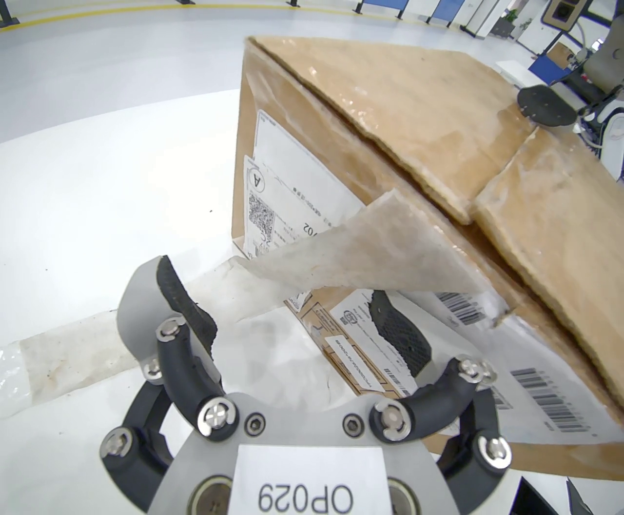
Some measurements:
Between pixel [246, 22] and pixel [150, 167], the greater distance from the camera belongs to pixel [246, 22].
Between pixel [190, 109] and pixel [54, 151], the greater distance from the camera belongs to pixel [190, 109].
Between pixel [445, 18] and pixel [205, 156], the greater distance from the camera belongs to pixel [445, 18].
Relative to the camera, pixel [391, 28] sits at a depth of 328.1 centimeters.
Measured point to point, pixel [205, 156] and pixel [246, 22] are 249.6 centimeters apart.
